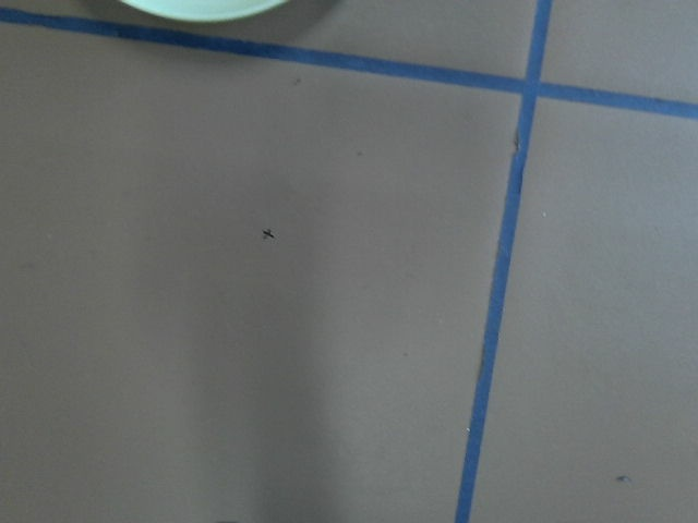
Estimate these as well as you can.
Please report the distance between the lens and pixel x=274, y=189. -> 35.5 cm
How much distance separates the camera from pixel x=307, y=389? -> 36.3 cm
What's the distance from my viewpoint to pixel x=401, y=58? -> 34.7 cm
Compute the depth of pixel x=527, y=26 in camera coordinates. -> 34.3 cm
